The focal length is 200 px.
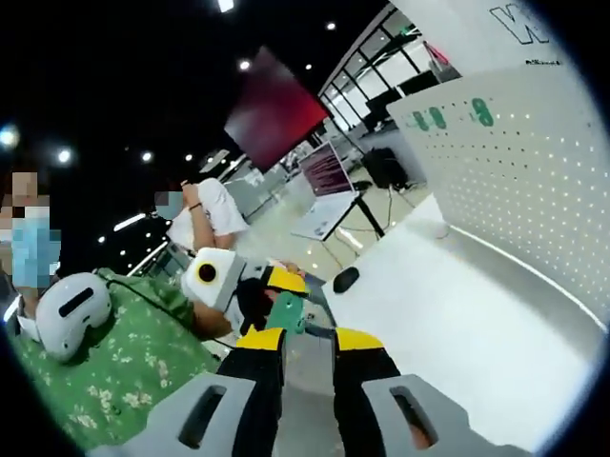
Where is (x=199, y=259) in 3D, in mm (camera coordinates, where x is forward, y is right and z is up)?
(218, -132, -29)

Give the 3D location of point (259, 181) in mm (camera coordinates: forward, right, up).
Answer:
(5044, -1279, 1424)

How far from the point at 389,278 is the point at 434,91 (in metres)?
0.462

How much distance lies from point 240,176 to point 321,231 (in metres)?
5.049

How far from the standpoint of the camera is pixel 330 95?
4.823m

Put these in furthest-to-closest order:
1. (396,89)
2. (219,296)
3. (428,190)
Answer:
(396,89) → (428,190) → (219,296)

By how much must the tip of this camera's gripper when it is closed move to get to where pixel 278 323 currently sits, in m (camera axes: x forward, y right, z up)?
(0.020, -0.035, -0.014)

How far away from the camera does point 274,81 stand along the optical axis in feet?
1.687

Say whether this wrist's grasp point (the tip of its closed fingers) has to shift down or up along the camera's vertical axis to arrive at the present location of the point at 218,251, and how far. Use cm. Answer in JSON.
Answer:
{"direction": "up", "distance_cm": 3.5}

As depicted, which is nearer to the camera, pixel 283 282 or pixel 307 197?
pixel 283 282

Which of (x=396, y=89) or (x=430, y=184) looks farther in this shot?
(x=396, y=89)

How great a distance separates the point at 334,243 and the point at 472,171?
243.6 centimetres

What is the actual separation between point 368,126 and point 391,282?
8.737 ft

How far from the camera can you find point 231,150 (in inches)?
193.22

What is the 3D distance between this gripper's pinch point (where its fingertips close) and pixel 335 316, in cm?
45.5

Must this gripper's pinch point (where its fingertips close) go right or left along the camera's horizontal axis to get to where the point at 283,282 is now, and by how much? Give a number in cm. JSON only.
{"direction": "left", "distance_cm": 3.3}

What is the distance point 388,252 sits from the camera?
0.594 metres

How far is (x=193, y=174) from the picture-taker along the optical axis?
14.933 feet

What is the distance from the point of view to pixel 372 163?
2.476 metres

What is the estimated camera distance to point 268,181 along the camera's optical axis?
5056 millimetres

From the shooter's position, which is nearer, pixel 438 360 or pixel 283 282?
pixel 283 282

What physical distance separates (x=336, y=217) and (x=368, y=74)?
4.607 metres

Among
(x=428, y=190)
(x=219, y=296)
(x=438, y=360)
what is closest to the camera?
(x=219, y=296)

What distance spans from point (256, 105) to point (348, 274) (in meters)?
0.715

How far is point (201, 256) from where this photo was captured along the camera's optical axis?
0.721ft

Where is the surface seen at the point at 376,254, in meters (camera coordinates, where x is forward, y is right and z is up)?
(0.625, 0.221, -0.062)

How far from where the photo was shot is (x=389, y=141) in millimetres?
2154
